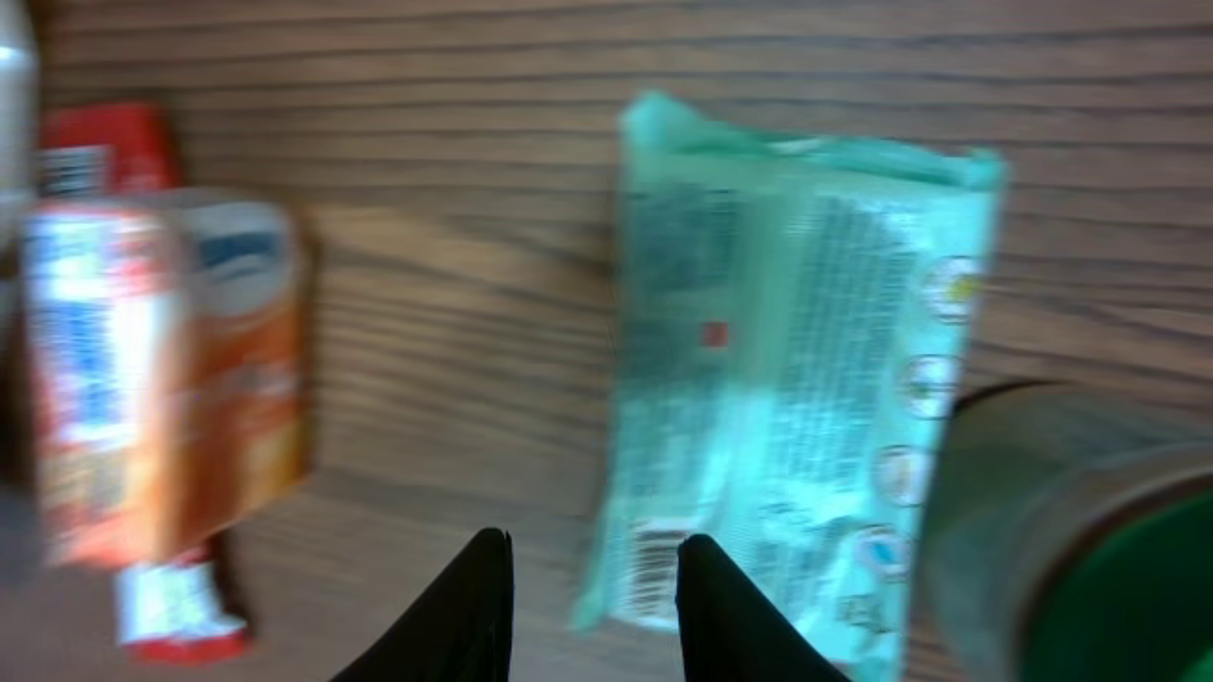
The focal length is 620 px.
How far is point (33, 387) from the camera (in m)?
0.18
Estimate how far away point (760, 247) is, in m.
0.12
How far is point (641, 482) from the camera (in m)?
0.14
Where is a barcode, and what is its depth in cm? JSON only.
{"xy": [72, 163], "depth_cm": 16.0}
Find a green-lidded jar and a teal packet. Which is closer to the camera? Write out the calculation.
Green-lidded jar: at (1068, 552), depth ≈ 9.1 cm
Teal packet: at (806, 239), depth ≈ 11.9 cm
Depths: 9.1 < 11.9
Answer: green-lidded jar
